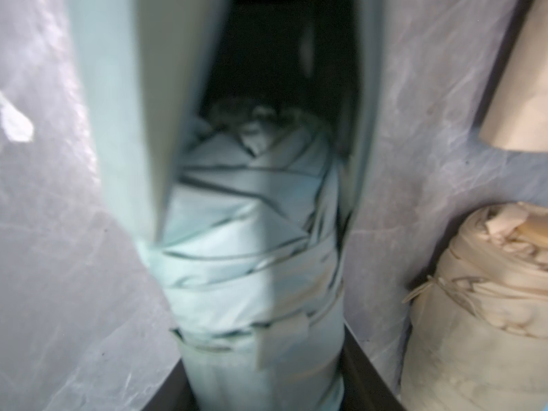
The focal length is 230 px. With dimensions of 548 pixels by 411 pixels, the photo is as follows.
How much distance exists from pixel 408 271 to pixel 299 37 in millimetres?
113

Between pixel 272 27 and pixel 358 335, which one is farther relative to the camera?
pixel 358 335

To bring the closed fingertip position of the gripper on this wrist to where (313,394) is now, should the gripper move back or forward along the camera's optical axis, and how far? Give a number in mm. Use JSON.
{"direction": "back", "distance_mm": 31}

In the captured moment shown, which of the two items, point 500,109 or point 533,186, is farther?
point 533,186

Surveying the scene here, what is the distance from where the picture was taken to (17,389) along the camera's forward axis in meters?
0.102

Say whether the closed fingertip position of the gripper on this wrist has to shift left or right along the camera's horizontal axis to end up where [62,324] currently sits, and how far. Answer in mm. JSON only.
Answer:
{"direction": "left", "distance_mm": 85}

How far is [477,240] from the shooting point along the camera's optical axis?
8.9cm

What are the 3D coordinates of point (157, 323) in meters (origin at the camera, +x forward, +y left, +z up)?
(0.102, 0.051, -0.048)

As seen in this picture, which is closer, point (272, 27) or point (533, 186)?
point (272, 27)

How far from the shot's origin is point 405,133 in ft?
0.286

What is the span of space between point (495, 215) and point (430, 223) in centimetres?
2.4

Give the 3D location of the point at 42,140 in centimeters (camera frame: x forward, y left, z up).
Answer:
(6.6, 6.6, 1.7)

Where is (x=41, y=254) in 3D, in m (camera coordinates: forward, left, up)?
(0.079, 0.080, -0.016)

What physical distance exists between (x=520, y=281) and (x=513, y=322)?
0.016 m

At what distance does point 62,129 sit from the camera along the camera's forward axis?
0.215ft

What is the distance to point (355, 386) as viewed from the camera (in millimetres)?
59

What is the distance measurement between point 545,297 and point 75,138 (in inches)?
6.06

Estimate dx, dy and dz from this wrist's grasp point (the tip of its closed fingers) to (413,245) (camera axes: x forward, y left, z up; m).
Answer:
(0.017, -0.067, 0.031)

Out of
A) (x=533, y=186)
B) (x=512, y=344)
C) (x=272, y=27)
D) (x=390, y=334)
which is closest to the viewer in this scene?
(x=272, y=27)

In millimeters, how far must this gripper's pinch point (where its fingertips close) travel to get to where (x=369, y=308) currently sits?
60

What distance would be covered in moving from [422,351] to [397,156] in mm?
96

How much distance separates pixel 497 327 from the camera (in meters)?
0.085

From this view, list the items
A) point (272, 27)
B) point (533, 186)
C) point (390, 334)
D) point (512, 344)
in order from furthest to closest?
1. point (390, 334)
2. point (533, 186)
3. point (512, 344)
4. point (272, 27)

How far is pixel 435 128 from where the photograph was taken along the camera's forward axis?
8.9 cm

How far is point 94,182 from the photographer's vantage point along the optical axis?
73 millimetres

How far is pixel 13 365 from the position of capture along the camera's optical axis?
0.317 ft

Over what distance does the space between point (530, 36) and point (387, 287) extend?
105 millimetres
